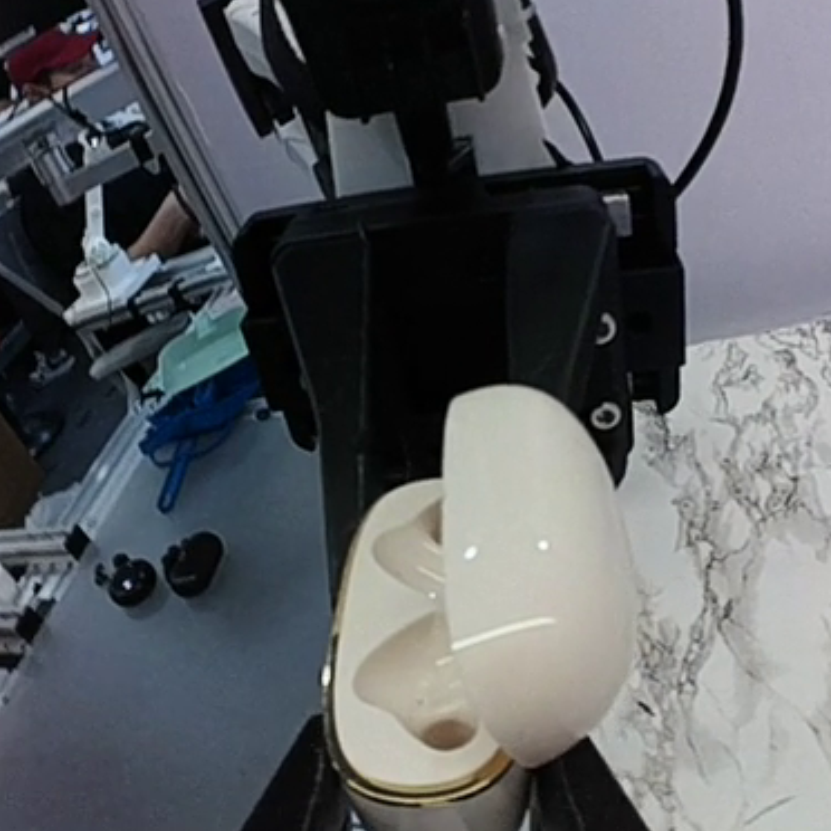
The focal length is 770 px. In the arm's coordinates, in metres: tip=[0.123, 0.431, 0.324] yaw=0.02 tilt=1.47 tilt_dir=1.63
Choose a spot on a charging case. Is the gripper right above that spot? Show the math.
Charging case: at (485, 619)
Going straight down, the gripper lands at: (443, 747)
Error right in the picture ≈ 0.015 m
Error up in the picture ≈ -0.004 m
Picture right, in the arm's axes = (cos(yaw), sin(yaw)) = (cos(0.02), sin(0.02)) = (1.000, 0.020)
Picture up, in the arm's axes = (-sin(yaw), cos(yaw)) = (-0.020, 1.000)
Move = error right × picture right + error up × picture up = 0.015 × (1.000, 0.020) + (-0.004) × (-0.020, 1.000) = (0.015, -0.004) m
Goal = tip + move = (0.123, 0.431) + (0.015, -0.004) = (0.138, 0.427) m
Length of the move = √(0.015² + (-0.004)²) = 0.016 m
Lined up (within 0.02 m)? 0.016 < 0.02, so yes
